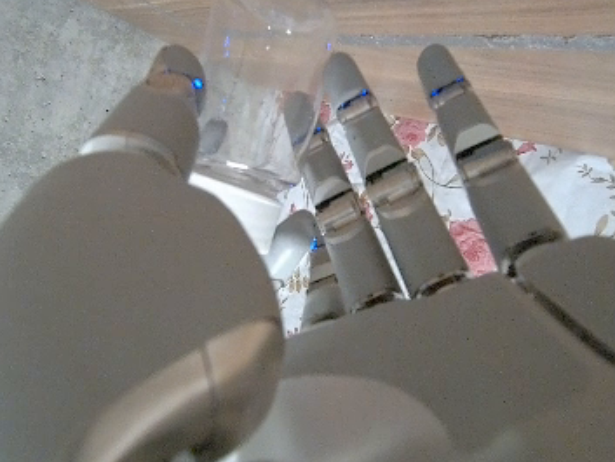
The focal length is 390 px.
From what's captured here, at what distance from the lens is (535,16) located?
0.211m

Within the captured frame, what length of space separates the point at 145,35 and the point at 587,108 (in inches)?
27.48

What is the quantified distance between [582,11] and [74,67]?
720mm

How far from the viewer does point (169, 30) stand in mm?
583

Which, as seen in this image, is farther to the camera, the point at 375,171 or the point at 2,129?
the point at 2,129

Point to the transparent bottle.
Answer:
(263, 65)

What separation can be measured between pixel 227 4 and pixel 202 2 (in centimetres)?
31.4

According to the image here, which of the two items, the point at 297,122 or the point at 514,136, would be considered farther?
the point at 514,136

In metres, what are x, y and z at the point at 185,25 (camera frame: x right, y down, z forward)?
(-0.167, -0.259, 0.516)

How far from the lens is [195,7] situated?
0.426 m

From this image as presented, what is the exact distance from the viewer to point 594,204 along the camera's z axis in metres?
0.433

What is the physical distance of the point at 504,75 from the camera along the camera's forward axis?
0.304 metres

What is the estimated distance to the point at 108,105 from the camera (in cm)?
69.8

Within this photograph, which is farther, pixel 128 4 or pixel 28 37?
pixel 28 37

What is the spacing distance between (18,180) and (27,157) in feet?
0.128

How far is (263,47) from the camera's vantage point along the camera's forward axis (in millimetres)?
134

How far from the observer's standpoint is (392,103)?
53.0 centimetres

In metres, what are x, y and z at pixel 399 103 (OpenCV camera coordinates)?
(0.123, -0.157, 0.517)
